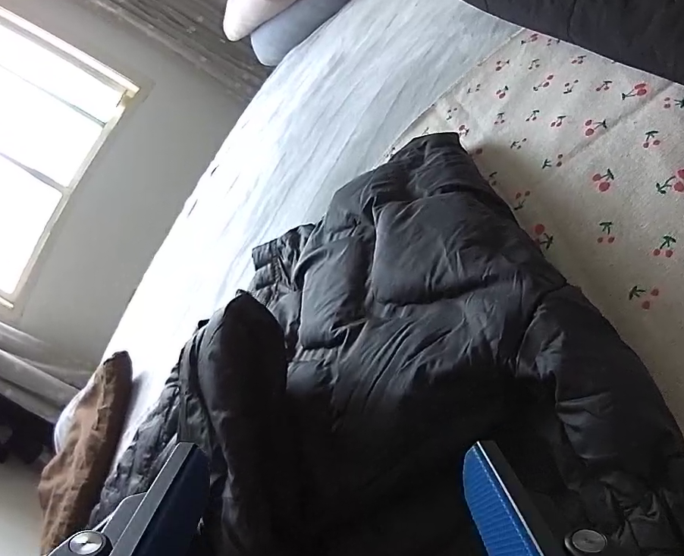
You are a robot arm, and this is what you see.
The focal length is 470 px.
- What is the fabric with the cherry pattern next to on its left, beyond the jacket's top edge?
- A plain pale sheet or cover
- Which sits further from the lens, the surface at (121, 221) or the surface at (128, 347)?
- the surface at (121, 221)
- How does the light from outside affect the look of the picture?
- The window is overexposed to nearly pure white, while the dark folds lose some detail.
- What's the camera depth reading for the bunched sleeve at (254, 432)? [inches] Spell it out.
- seven inches
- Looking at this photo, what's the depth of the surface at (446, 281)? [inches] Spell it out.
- seven inches
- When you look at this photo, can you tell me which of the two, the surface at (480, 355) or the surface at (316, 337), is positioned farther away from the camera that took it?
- the surface at (316, 337)
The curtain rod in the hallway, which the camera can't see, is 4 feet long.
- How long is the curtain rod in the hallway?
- 4 feet
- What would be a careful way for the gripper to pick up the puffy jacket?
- Pinch a fold gently and lift slowly
